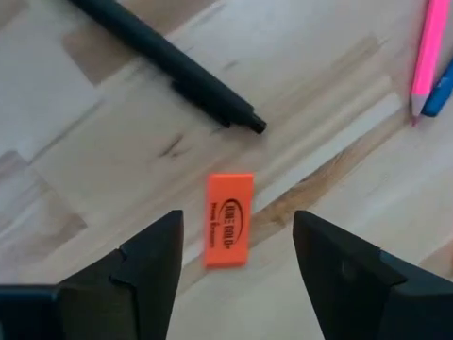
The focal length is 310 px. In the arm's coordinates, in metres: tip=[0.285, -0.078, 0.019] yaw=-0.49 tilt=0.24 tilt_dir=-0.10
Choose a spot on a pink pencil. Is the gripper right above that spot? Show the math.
Pink pencil: pixel (431, 42)
Going straight down, the gripper lands at: (224, 198)
Offset right in the image ≈ 0.099 m
Offset up in the image ≈ 0.069 m
Image right, in the arm's axes = (cos(yaw), sin(yaw)) = (cos(-0.49), sin(-0.49)) = (0.882, -0.471)
Image up, in the arm's axes = (-sin(yaw), cos(yaw)) = (0.471, 0.882)
Move = offset right * image right + offset up * image up = 0.099 * (0.882, -0.471) + 0.069 * (0.471, 0.882) = (0.120, 0.014) m
New position = tip + move = (0.285, -0.078) + (0.120, 0.014) = (0.405, -0.064) m
Distance to move = sqrt(0.120^2 + 0.014^2) = 0.121 m
Lined up (within 0.02 m)? 0.121 >= 0.02, so no
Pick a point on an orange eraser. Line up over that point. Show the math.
Orange eraser: pixel (229, 192)
Going straight down, the gripper lands at: (224, 198)
Offset right in the image ≈ 0.003 m
Offset up in the image ≈ 0.003 m
Image right, in the arm's axes = (cos(yaw), sin(yaw)) = (cos(-0.49), sin(-0.49)) = (0.882, -0.471)
Image up, in the arm's axes = (-sin(yaw), cos(yaw)) = (0.471, 0.882)
Move = offset right * image right + offset up * image up = 0.003 * (0.882, -0.471) + 0.003 * (0.471, 0.882) = (0.004, 0.001) m
New position = tip + move = (0.285, -0.078) + (0.004, 0.001) = (0.289, -0.077) m
Distance to move = sqrt(0.004^2 + 0.001^2) = 0.004 m
Lined up already (within 0.02 m)? 0.004 < 0.02, so yes
